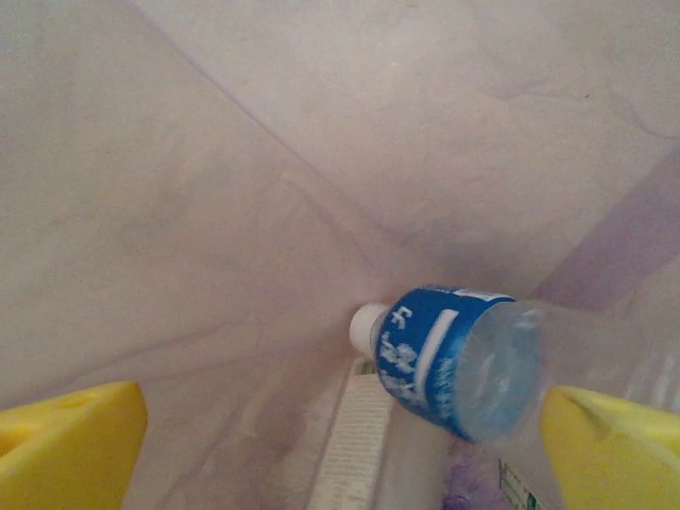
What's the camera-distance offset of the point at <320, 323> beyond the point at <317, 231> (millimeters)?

~49 mm

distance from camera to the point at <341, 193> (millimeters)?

~149 mm

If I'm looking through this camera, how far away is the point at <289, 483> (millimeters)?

~279 mm

